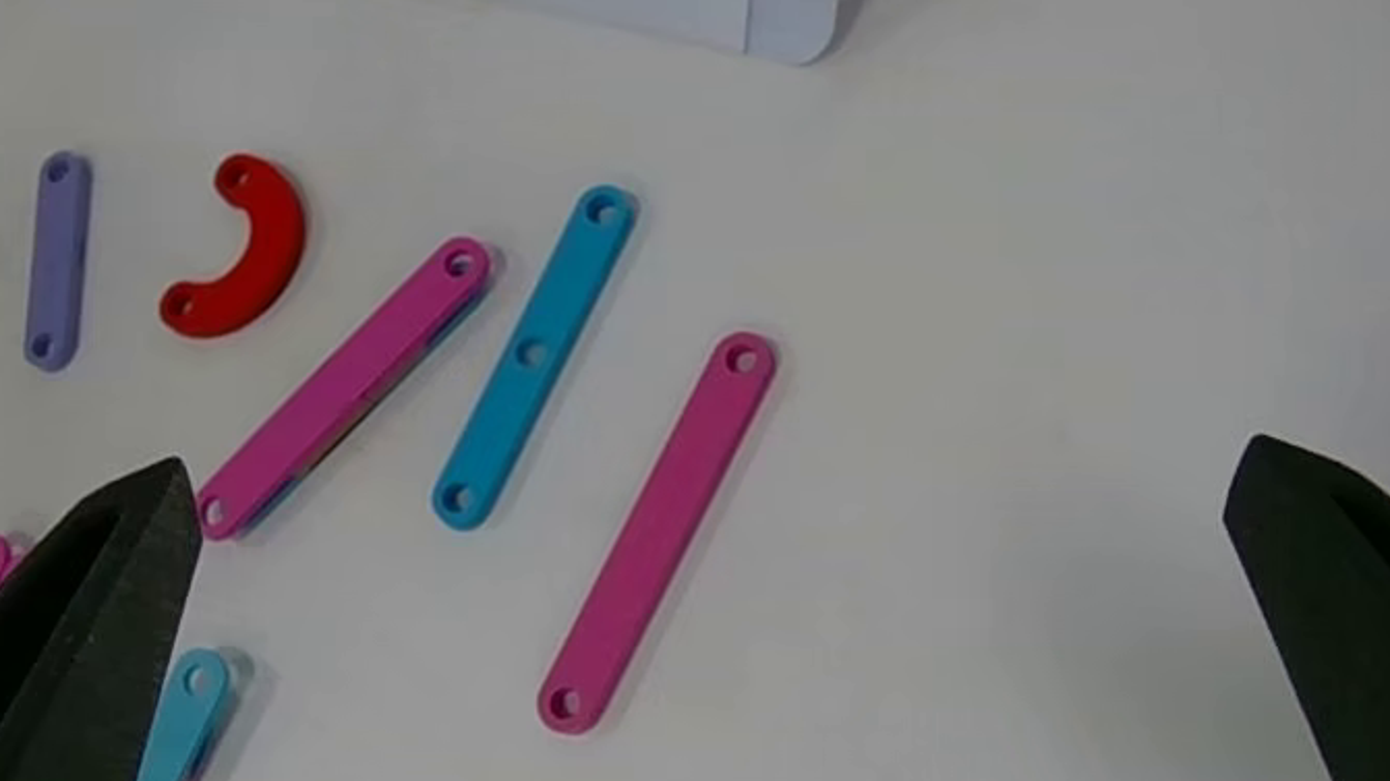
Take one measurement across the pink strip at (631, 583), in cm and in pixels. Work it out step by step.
Actual span: about 13.1 cm
Endpoints: (558, 729), (757, 336)
Span in pixels = sqrt((757 - 558)^2 + (729 - 336)^2) = 441 px
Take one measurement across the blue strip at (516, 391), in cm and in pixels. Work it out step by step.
Actual span: about 12.1 cm
Endpoints: (449, 525), (618, 188)
Span in pixels = sqrt((618 - 449)^2 + (525 - 188)^2) = 377 px
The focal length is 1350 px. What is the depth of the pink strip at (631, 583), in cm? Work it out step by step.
Distance = focal length * actual span / span in pixels = 1350 * 13.1 / 441 = 40.1 cm
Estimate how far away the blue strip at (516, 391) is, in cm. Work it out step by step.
Distance = focal length * actual span / span in pixels = 1350 * 12.1 / 377 = 43.3 cm
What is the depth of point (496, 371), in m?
0.423
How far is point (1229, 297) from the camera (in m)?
0.365
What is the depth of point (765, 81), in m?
0.429
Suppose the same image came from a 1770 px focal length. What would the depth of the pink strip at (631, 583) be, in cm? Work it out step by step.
Distance = focal length * actual span / span in pixels = 1770 * 13.1 / 441 = 52.6 cm
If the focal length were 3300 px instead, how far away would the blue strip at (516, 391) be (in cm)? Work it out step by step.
Distance = focal length * actual span / span in pixels = 3300 * 12.1 / 377 = 105.9 cm
